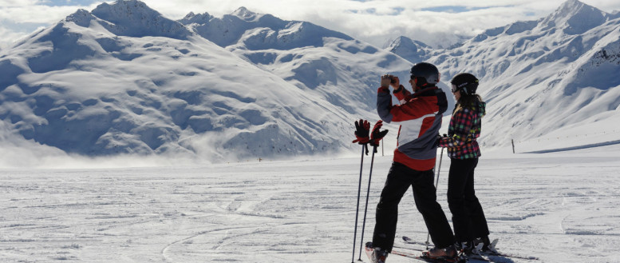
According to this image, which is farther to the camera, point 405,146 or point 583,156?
point 583,156

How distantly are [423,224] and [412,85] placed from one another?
9.87 ft

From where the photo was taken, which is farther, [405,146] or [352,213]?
[352,213]

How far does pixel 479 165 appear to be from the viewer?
52.5 ft

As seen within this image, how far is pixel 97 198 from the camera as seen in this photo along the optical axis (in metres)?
9.63

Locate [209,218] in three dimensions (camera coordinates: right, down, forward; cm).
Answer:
(-151, 131, 778)

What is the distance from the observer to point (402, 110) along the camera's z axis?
466 centimetres

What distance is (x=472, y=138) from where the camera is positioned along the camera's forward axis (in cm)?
530

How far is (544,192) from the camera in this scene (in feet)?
32.2

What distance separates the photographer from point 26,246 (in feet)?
19.9

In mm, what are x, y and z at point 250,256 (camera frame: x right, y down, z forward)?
(-650, 1353, 5627)

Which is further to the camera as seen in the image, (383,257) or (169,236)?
(169,236)

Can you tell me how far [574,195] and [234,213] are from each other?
6.06m

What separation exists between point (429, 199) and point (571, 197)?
5318mm

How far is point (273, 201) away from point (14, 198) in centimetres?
480

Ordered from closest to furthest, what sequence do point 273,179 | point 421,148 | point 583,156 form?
point 421,148, point 273,179, point 583,156

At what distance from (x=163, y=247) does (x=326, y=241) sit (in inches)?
75.6

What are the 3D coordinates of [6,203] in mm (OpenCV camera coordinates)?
(-5316, 1260, 9099)

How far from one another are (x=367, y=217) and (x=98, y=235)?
3.78 m

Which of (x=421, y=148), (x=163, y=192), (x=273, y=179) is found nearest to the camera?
(x=421, y=148)

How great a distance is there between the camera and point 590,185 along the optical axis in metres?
10.3

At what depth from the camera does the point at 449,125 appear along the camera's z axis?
5.28 meters

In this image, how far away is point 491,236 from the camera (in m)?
6.51
